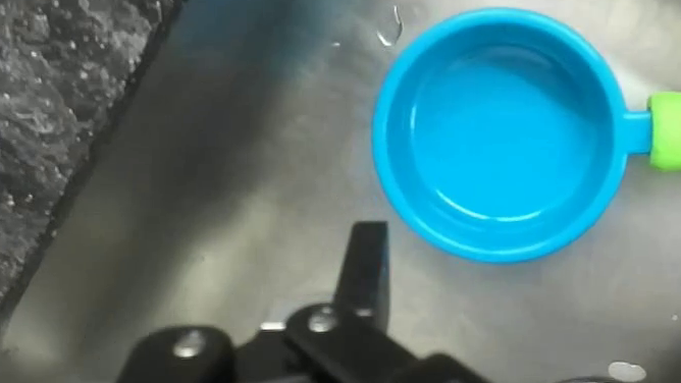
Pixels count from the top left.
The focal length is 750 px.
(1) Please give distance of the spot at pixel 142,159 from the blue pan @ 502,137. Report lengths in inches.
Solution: Straight line: 6.6 inches.
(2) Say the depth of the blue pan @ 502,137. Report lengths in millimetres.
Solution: Maybe 369 millimetres.
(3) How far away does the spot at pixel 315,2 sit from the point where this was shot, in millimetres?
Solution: Close to 377 millimetres.
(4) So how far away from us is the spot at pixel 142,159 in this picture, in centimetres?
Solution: About 33.3 centimetres from the camera.
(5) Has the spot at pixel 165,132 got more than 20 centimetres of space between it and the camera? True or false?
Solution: true
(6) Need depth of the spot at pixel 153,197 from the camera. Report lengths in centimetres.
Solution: The depth is 38.5 centimetres.
